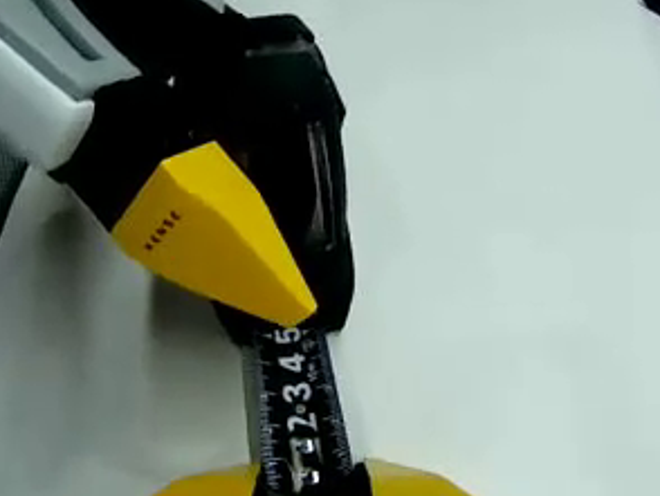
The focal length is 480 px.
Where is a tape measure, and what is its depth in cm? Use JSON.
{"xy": [301, 436], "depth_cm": 11.7}
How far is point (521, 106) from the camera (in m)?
0.235
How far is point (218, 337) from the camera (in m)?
0.156
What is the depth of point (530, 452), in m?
0.119
